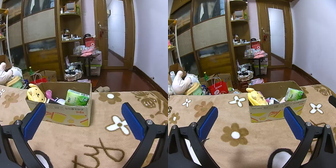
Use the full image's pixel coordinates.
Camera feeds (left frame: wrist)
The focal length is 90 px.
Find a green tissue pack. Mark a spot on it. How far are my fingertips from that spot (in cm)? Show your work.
Where the fingertips would meet: at (84, 102), depth ≈ 12.9 cm
Green tissue pack: at (77, 99), depth ≈ 28.5 cm
Ahead = object depth − fingertip depth = 28.5 − 12.9 = 15.6 cm
Right of the fingertips ≈ -2.3 cm
Down from the fingertips ≈ 3.5 cm
Distance = √(ahead² + right² + down²) = √(15.6² + (-2.3)² + 3.5²) = 16.2 cm
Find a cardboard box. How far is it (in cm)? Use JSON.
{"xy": [69, 114], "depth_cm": 27.3}
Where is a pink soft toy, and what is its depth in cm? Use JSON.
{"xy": [49, 93], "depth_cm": 37.7}
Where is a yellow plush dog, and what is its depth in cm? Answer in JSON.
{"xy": [35, 95], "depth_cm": 29.7}
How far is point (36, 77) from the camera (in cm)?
108.2
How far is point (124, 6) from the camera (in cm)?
137.3
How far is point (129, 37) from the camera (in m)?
1.673
